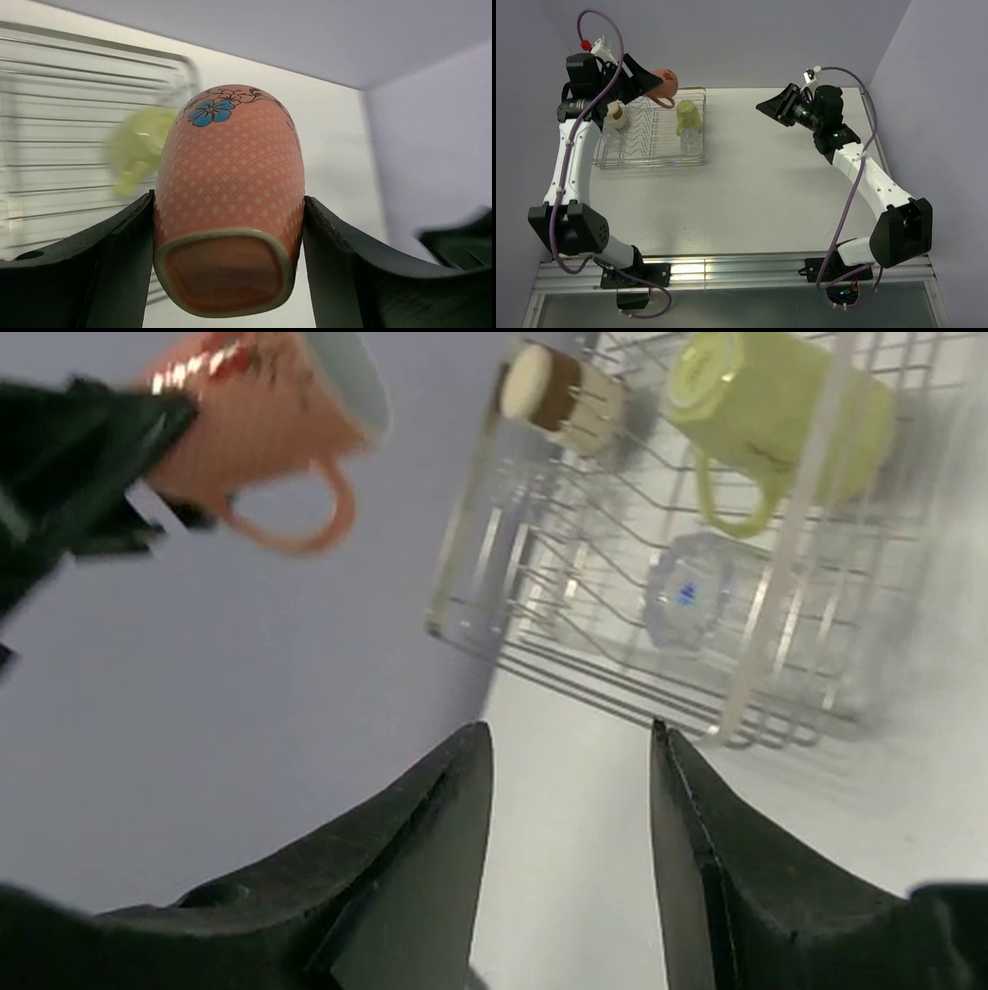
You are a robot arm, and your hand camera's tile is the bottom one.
Question: How far away from the viewer does the rack near (854, 335) sit? Measure in millimetres.
Answer: 412 mm

Question: How far left or right of the fingertips is the rack near (854, 335)? Measure in millimetres.
Answer: Right: 132 mm

Question: How much reach is still needed along the approach axis to get level with the held mug near (265, 395)? Measure in millimetres.
Answer: 207 mm

